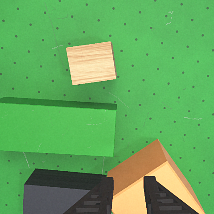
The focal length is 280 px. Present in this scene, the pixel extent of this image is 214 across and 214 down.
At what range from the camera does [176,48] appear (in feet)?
0.725

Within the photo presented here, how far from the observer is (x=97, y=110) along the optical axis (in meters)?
0.208

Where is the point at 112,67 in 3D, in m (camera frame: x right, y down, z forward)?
(0.004, -0.026, 0.188)

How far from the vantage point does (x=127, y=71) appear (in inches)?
8.92

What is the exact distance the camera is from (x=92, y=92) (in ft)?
0.759

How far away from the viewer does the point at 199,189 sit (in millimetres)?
243

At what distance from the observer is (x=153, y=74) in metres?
0.226

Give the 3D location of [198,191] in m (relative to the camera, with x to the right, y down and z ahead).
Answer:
(0.080, 0.074, 0.244)

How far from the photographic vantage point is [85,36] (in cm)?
22.3

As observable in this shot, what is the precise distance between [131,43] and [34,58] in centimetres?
7.7

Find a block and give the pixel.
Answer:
[56,190]

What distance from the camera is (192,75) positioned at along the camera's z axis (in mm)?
224
